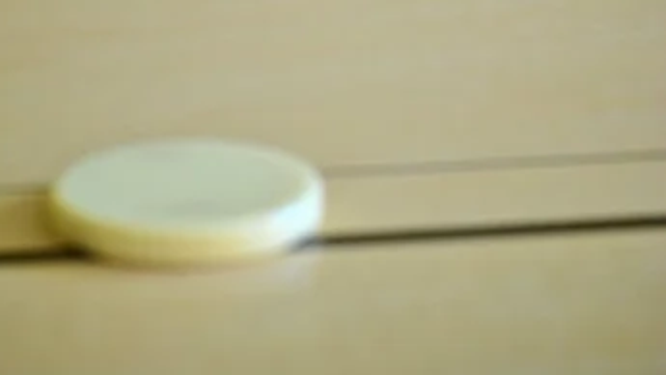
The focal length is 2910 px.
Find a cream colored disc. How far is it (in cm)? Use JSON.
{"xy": [188, 201], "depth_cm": 49.8}
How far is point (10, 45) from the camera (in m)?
0.589
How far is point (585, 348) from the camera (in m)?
0.480
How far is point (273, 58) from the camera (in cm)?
57.8
